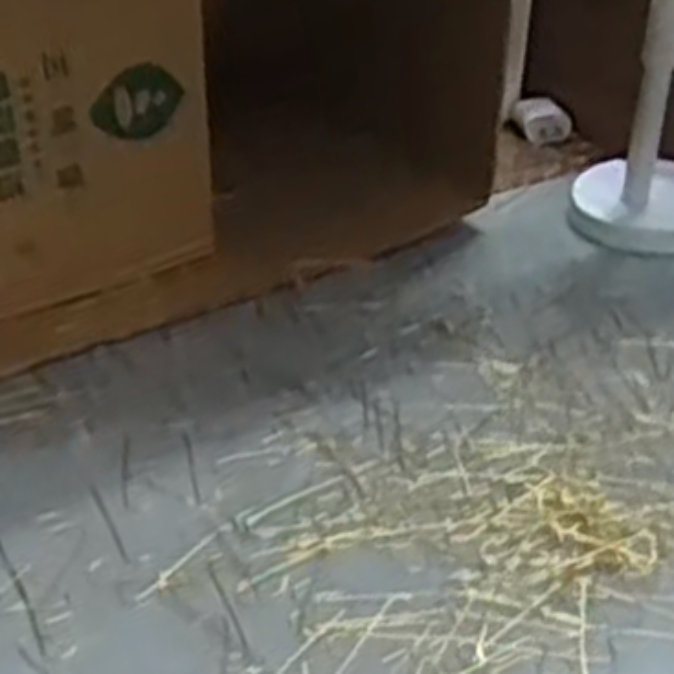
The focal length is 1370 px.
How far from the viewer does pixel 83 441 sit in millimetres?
663

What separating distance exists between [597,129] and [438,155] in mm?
292

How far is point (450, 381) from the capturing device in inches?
28.48

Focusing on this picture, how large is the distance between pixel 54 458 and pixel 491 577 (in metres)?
0.215

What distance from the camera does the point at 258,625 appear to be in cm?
54.8

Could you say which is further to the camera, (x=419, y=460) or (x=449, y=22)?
(x=449, y=22)

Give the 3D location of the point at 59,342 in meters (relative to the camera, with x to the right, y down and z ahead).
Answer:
(-0.146, 0.003, 0.746)

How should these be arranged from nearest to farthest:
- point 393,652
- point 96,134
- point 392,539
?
1. point 393,652
2. point 392,539
3. point 96,134

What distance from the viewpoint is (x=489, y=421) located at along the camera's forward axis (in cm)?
69.1

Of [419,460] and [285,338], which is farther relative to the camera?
[285,338]

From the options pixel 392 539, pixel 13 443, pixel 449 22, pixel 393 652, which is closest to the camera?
pixel 393 652

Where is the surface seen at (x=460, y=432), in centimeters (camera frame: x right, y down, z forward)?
(6.2, 4.8, 68.1)

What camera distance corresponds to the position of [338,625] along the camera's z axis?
1.796 ft

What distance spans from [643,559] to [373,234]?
395mm

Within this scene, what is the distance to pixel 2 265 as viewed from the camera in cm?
75.0

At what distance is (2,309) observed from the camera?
0.761m

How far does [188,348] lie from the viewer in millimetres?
746

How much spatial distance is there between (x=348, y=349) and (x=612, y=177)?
0.287 meters

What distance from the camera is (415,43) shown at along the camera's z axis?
86.8cm

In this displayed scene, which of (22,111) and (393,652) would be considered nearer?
(393,652)

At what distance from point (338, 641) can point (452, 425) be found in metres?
0.174

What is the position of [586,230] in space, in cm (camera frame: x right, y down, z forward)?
(16.4, -7.0, 89.4)

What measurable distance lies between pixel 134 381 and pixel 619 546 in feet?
0.877
